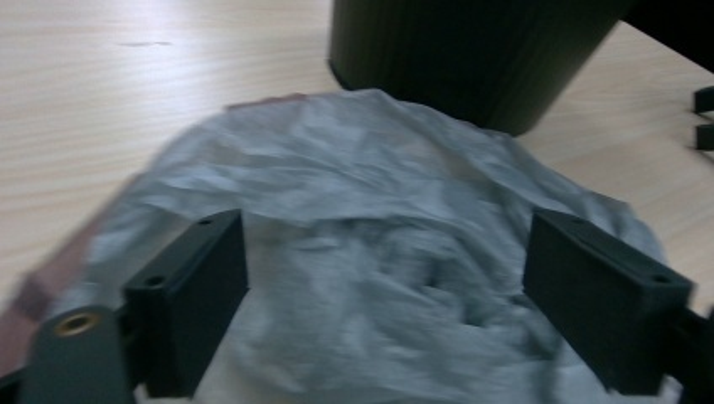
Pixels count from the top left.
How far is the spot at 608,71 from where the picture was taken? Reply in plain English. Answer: The z-distance from the camera to the spot at 608,71 is 404 mm.
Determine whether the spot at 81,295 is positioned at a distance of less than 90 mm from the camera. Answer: no
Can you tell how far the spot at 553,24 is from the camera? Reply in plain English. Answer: The distance between the camera and the spot at 553,24 comes out to 204 mm.
